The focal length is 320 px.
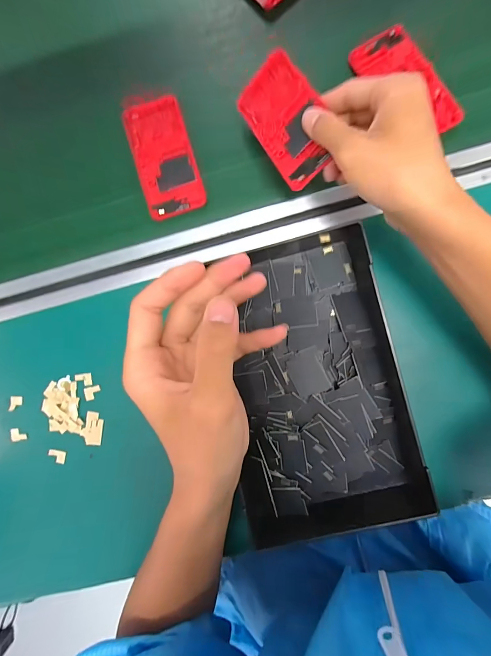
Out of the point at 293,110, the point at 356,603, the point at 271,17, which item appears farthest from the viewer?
the point at 271,17

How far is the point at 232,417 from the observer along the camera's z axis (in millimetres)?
181

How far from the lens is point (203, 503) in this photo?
21.0 cm

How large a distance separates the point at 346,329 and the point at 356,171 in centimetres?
13.5

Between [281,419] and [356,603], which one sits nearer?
[356,603]

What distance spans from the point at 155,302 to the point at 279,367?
0.477 ft

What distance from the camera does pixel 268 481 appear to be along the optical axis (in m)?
0.299

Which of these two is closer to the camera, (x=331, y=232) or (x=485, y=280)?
(x=485, y=280)

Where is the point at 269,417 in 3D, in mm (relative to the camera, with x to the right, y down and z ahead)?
(23, 85, 304)

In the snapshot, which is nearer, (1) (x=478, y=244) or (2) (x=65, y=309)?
(1) (x=478, y=244)

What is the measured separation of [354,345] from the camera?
297 mm

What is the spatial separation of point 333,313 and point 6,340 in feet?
1.798

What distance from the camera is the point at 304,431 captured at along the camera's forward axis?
0.294 metres

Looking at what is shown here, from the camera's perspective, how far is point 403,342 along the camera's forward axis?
1.099 feet

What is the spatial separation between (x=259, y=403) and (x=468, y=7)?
53.9cm

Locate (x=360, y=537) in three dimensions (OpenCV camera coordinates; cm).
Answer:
(13.6, 24.9, 38.3)

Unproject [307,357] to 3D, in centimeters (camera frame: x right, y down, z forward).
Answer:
(5.9, 2.8, 30.5)

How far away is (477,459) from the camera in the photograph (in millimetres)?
317

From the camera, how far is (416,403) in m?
0.331

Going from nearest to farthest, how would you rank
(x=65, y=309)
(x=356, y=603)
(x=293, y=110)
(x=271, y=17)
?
(x=356, y=603)
(x=293, y=110)
(x=271, y=17)
(x=65, y=309)

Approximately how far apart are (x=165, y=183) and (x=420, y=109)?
236 mm

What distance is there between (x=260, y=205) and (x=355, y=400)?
0.725 ft

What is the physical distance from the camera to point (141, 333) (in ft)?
0.648
